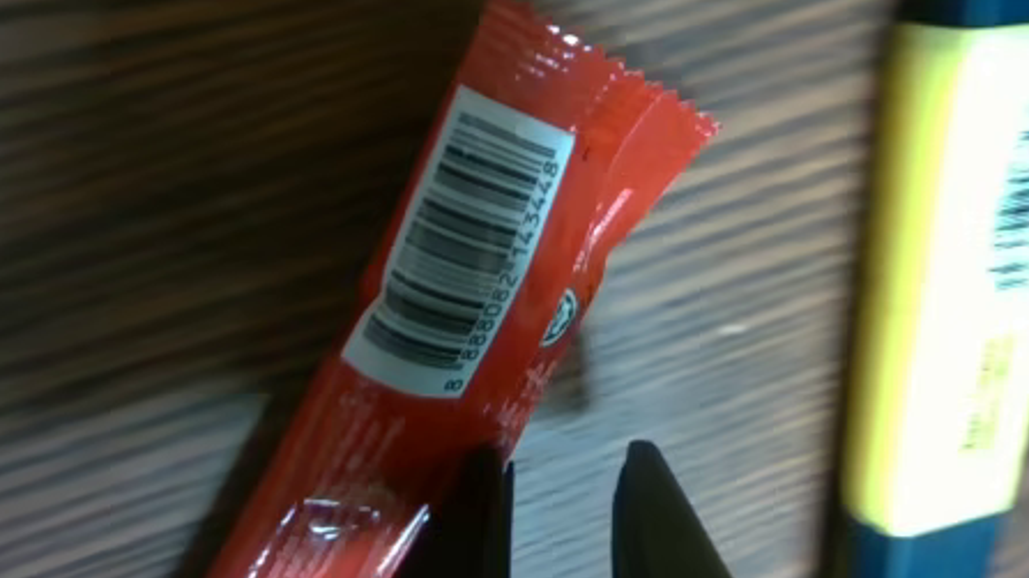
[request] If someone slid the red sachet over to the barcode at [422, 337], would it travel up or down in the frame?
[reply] Down
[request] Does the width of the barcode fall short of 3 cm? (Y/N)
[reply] Y
